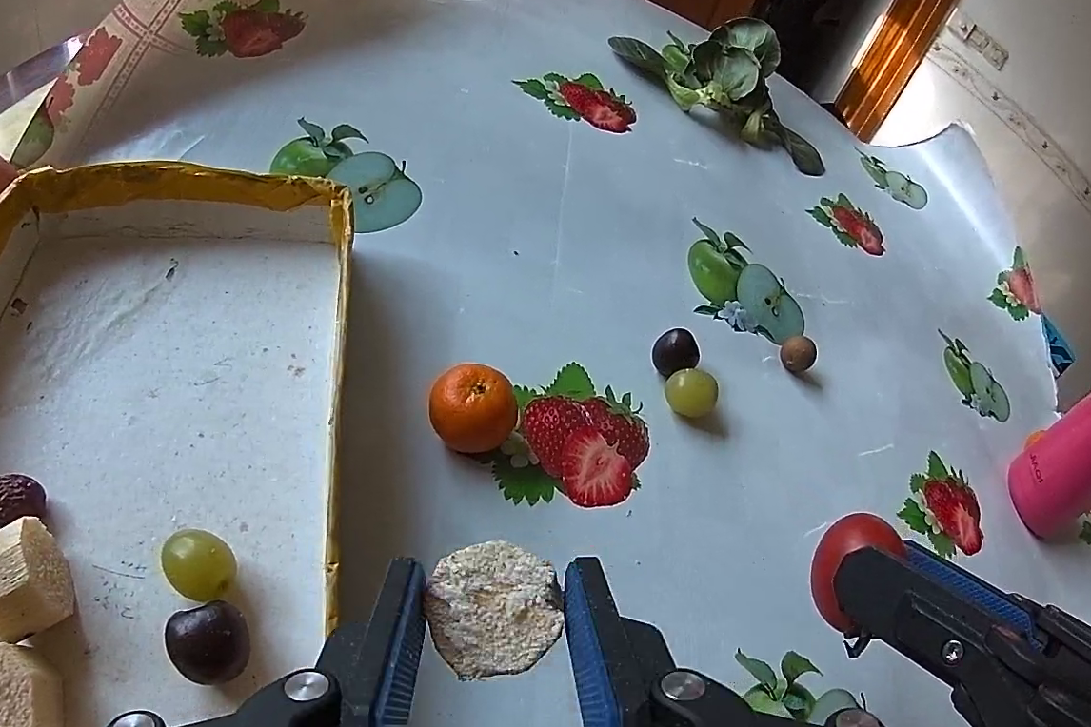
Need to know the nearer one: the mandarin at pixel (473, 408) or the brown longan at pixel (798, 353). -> mandarin
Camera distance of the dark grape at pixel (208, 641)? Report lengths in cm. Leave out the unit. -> 15.5
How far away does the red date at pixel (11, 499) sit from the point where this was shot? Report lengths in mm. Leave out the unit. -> 161
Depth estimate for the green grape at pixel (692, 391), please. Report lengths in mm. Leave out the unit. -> 267
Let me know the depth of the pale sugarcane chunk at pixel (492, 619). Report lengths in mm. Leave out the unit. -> 118
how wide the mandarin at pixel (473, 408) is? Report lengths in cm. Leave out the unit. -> 3.4
